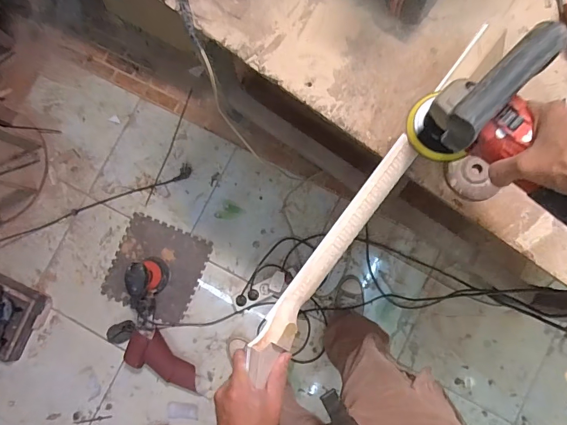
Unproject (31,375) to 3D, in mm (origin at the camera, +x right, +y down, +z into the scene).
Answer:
(-863, 557, 1295)

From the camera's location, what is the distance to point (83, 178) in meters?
1.333

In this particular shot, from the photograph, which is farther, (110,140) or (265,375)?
(110,140)

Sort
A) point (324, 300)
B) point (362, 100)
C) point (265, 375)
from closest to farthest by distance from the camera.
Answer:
point (265, 375) < point (362, 100) < point (324, 300)

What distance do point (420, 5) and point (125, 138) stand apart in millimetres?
1099

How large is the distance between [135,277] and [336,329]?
0.626 m

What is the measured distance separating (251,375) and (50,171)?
4.032 ft

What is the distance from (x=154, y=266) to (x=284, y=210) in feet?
1.502

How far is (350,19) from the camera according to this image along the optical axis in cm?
60.3

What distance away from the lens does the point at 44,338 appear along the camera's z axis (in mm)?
1302

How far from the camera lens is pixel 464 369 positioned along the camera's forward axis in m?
1.203

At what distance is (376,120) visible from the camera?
587mm

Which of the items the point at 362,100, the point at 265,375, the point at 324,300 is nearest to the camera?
the point at 265,375

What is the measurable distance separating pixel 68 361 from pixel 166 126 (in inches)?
33.95

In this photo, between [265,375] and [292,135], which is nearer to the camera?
[265,375]

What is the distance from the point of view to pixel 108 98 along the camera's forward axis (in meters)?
1.349

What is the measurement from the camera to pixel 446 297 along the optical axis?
1.222m

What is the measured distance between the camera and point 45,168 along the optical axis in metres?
1.330

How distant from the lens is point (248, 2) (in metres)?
0.619

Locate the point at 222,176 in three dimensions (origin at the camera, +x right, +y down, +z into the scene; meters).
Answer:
(-0.210, -0.124, 1.307)

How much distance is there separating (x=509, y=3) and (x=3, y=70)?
1.548m

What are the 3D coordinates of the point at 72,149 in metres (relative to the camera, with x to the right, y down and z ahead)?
(-0.747, -0.224, 1.339)
